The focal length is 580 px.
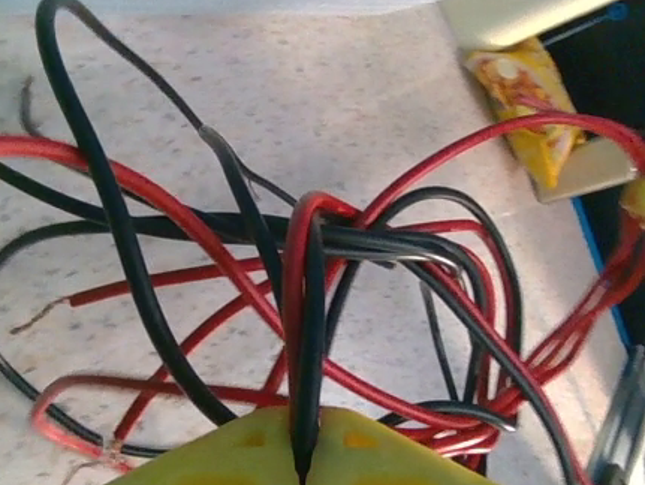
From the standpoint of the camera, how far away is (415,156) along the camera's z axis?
396 millimetres

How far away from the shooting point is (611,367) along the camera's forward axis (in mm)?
597

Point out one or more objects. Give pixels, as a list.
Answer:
- black wire [307,322]

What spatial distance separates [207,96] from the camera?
263mm

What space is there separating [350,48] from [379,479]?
1.089 ft

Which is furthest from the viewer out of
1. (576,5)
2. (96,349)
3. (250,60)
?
(576,5)

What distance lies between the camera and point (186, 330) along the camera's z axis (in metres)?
0.225

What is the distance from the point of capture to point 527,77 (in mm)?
501

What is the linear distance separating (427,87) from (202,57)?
0.217m

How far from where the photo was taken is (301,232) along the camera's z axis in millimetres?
93

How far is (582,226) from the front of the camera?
0.654 m

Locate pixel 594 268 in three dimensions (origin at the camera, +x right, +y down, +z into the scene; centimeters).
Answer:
(29.0, 2.8, 63.5)

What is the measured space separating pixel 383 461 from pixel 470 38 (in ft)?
1.561

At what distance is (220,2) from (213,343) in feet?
0.476

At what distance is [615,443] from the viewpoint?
0.553 meters

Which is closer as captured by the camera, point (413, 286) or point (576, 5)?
point (413, 286)

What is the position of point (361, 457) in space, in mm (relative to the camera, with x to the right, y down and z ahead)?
(5, 27, 75)

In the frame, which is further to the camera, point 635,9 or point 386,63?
point 635,9
